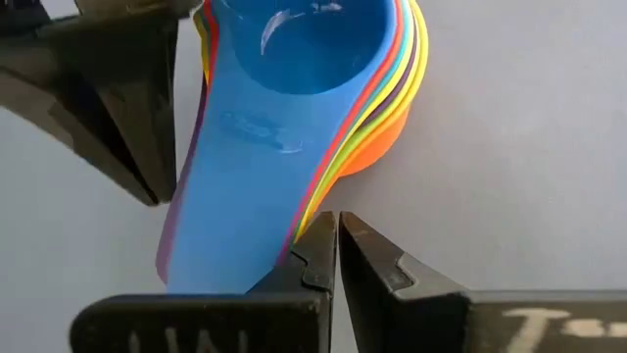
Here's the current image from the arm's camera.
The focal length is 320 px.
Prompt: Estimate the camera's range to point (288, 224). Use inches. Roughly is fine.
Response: About 4 inches.

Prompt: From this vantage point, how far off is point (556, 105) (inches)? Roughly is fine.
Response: About 6 inches.

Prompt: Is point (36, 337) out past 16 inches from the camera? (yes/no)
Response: No.

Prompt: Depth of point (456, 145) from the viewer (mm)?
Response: About 165 millimeters.

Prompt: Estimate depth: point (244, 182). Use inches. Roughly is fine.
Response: About 4 inches.

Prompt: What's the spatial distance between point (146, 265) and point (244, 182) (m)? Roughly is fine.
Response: About 0.12 meters.

